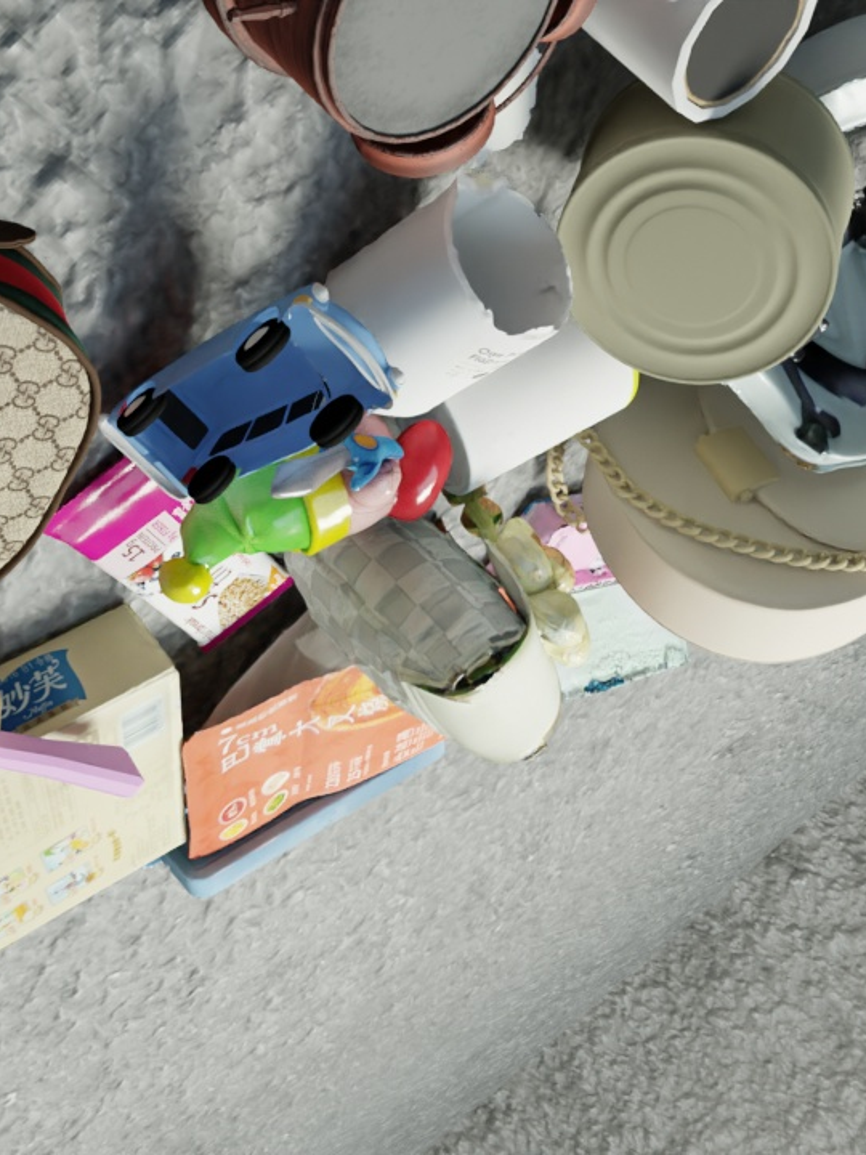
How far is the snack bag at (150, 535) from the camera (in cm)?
75.6
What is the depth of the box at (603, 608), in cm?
107.3
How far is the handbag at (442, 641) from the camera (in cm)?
78.6
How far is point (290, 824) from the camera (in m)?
0.982
